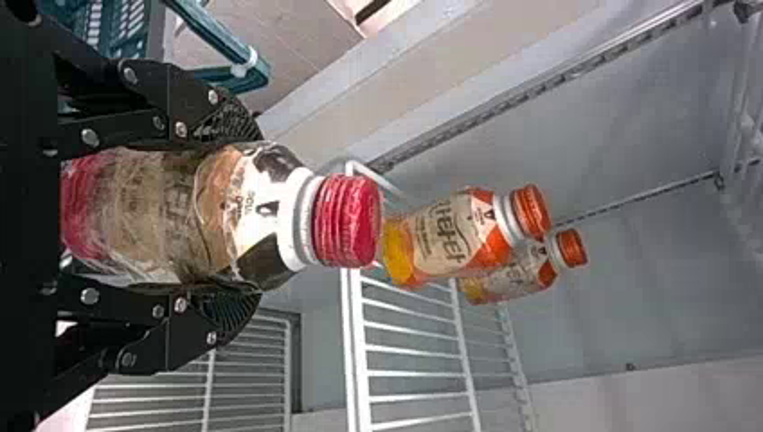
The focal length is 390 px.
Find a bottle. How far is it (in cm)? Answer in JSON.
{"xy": [454, 238], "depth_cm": 29.0}
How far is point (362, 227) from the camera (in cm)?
15.4
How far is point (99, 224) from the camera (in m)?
0.157
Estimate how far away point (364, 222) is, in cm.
15.5
